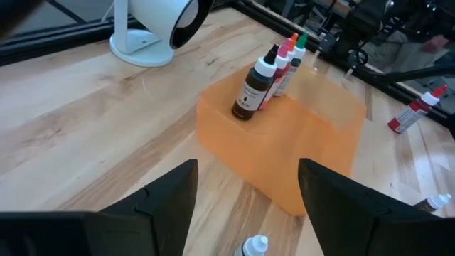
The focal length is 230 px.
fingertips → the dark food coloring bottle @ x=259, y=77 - 8.8 in
